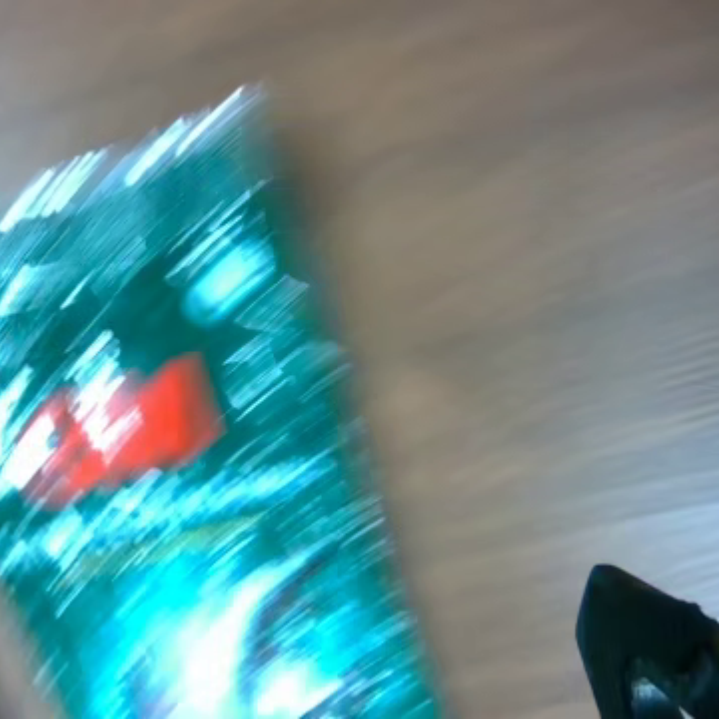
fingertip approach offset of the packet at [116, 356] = 4.3 inches
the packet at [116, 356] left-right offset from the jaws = left 1.9 inches
